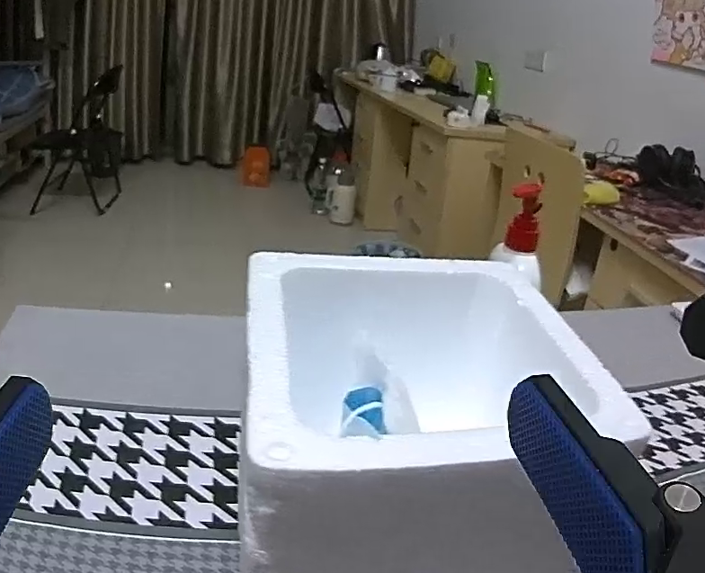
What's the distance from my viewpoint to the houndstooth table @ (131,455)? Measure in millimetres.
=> Maybe 375 millimetres.
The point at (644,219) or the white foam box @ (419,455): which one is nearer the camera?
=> The white foam box @ (419,455), by the look of it.
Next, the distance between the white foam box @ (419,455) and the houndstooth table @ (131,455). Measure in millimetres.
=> The distance is about 266 millimetres.
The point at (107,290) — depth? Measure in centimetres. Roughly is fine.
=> 204 centimetres, roughly.
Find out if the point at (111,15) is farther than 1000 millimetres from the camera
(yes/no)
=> yes
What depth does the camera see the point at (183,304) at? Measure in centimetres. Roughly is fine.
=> It's 203 centimetres away.
